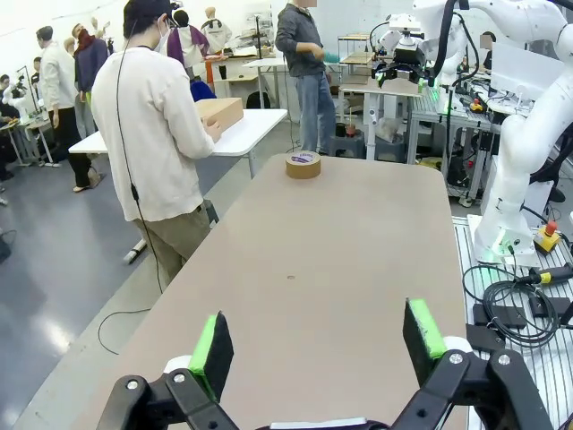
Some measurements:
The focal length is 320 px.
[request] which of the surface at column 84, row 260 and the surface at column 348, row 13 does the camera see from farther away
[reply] the surface at column 348, row 13
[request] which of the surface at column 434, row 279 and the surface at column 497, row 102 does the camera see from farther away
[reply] the surface at column 497, row 102
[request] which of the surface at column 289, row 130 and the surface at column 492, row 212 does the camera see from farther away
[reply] the surface at column 289, row 130
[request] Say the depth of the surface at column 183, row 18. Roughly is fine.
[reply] roughly 3.5 meters
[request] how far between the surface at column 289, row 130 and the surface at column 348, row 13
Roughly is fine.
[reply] roughly 1.9 meters
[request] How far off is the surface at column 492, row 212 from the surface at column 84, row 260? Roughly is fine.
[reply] roughly 2.5 meters
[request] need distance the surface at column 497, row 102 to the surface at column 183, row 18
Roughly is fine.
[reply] roughly 3.7 meters
